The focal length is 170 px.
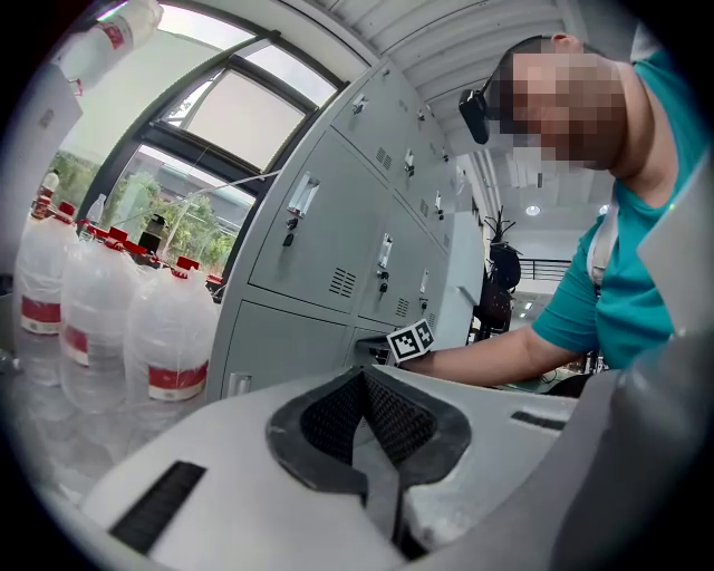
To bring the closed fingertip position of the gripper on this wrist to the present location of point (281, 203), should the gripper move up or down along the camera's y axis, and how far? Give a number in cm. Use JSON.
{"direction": "up", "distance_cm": 21.1}

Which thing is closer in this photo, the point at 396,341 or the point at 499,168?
the point at 396,341

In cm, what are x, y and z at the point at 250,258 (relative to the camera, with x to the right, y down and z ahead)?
(-19.8, -4.2, 28.0)

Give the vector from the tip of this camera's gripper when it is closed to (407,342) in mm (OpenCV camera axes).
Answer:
(97, 77, 224)

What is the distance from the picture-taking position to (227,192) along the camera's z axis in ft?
2.388

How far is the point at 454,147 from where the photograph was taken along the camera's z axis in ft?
5.143

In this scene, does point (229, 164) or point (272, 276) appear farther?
point (229, 164)

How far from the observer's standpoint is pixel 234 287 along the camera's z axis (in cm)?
26.5

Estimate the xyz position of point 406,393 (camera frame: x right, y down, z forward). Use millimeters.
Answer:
(23, 52, 69)

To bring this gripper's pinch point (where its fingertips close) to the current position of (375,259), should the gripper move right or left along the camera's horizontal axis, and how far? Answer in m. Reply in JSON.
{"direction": "right", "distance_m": 0.045}

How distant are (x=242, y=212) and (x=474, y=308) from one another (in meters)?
1.870

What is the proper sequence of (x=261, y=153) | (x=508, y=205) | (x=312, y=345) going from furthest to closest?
(x=508, y=205) > (x=261, y=153) > (x=312, y=345)

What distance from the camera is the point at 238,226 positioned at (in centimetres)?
79.1

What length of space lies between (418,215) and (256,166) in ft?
3.113

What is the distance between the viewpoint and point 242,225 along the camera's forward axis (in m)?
0.770

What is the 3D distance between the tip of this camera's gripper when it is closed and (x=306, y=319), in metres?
0.284

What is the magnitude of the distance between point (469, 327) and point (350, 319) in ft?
3.485

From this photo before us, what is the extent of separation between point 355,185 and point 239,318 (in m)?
0.424

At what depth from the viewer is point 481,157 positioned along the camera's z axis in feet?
9.856

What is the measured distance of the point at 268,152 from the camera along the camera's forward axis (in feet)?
2.766

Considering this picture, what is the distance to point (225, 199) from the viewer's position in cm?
73.3

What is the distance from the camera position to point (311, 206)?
0.353m

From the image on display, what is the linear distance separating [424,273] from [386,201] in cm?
35.8

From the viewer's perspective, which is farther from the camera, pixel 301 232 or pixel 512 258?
pixel 512 258

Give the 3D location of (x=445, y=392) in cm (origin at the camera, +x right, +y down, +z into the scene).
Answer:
(4.2, 5.3, 6.7)

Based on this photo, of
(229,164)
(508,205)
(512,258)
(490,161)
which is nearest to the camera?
(229,164)

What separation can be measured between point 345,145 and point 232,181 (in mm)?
754
